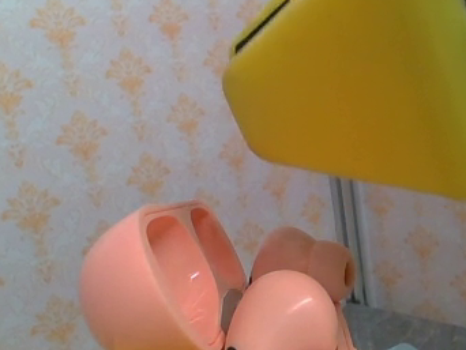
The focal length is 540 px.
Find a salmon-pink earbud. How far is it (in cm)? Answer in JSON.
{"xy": [281, 341], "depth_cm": 6.8}
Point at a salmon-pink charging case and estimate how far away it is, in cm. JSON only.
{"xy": [145, 275], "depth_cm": 6.3}
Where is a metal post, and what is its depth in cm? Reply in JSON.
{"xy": [348, 198], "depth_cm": 88.0}
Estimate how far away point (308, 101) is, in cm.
6.8
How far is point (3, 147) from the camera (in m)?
0.52
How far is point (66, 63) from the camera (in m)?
0.57
